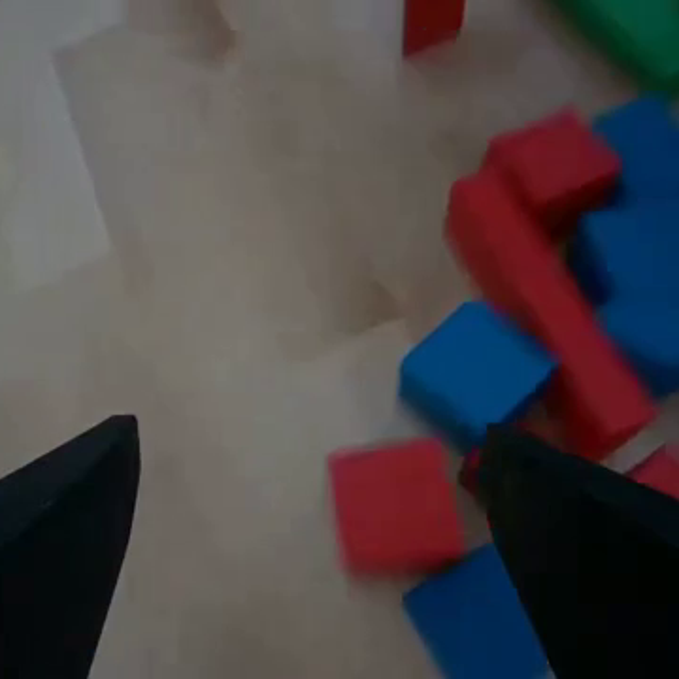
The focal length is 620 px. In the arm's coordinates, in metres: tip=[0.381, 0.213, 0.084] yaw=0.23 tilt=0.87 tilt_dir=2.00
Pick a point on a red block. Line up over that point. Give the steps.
Red block: at (398, 500)
Spot straight below the gripper: (340, 512)
Gap right in the picture: about 0.015 m
Gap up in the picture: about 0.003 m
Picture right, in the arm's axes = (cos(yaw), sin(yaw)) = (cos(0.23), sin(0.23)) = (0.974, 0.228)
Picture up, in the arm's axes = (-sin(yaw), cos(yaw)) = (-0.228, 0.974)
Move = gap right * picture right + gap up * picture up = 0.015 * (0.974, 0.228) + 0.003 * (-0.228, 0.974) = (0.014, 0.006) m
Target = tip + move = (0.381, 0.213) + (0.014, 0.006) = (0.395, 0.219) m
Distance to move = sqrt(0.014^2 + 0.006^2) = 0.015 m
Lined up before moving (within 0.02 m)? 0.015 < 0.02, so yes
